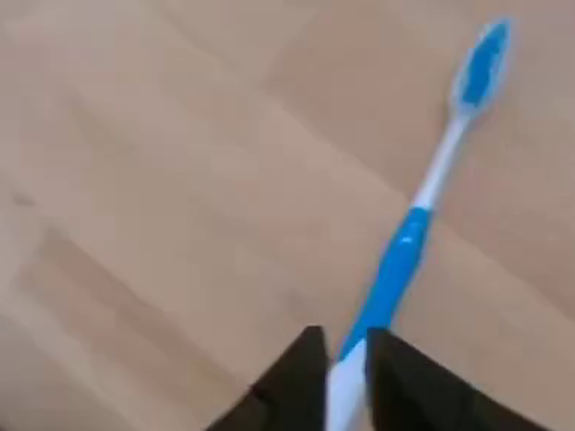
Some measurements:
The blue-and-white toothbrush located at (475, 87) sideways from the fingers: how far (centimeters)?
4.8 centimeters to the right to line up with the blue-and-white toothbrush located at (475, 87).
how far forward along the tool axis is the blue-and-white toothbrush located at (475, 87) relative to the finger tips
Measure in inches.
That'd be 3.2 inches.
